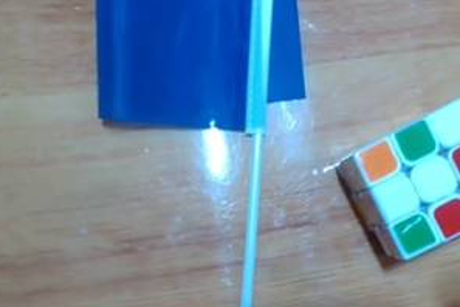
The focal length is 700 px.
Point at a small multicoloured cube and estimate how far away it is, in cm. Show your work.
Location: (423, 175)
Endpoints: (399, 131), (452, 237)
Size in the image = sqrt((452 - 399)^2 + (237 - 131)^2) = 119 px
Physical size: about 5.4 cm
Depth = focal length * physical size / size in the image = 700 * 5.4 / 119 = 31.8 cm
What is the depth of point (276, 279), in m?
0.376
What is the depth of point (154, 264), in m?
0.377
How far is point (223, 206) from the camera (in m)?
0.375
